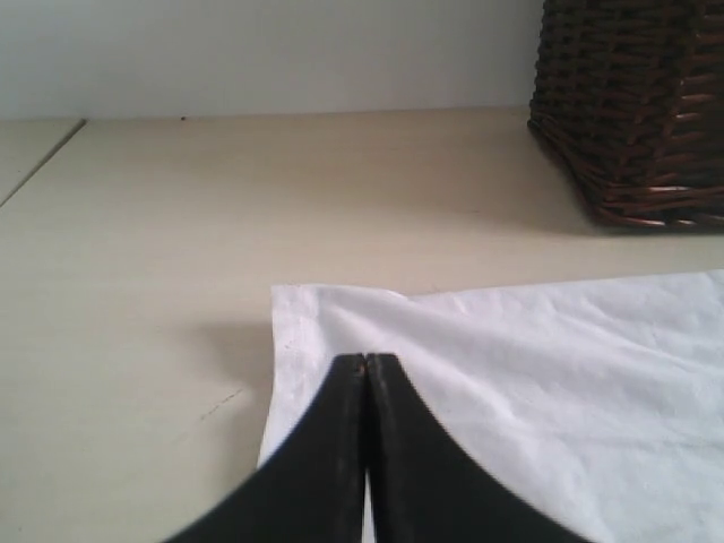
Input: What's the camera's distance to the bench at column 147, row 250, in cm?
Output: 45cm.
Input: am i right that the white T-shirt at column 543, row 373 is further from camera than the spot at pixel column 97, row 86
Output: No.
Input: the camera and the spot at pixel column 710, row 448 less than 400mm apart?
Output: Yes.
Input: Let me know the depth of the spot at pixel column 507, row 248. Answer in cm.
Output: 43cm.
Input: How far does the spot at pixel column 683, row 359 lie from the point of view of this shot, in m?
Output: 0.32m.
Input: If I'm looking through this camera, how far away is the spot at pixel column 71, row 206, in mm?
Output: 510mm.
